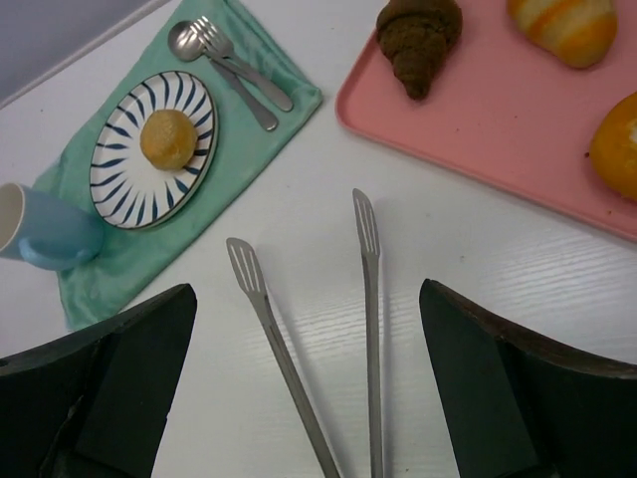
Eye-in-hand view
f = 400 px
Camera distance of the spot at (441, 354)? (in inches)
5.0 in
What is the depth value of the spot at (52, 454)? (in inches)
2.8 in
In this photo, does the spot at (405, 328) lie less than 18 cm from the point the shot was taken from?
No
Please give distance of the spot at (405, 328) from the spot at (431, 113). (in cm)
18.3 cm
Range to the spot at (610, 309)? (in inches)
9.9 in
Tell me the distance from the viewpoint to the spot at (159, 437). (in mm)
118 mm
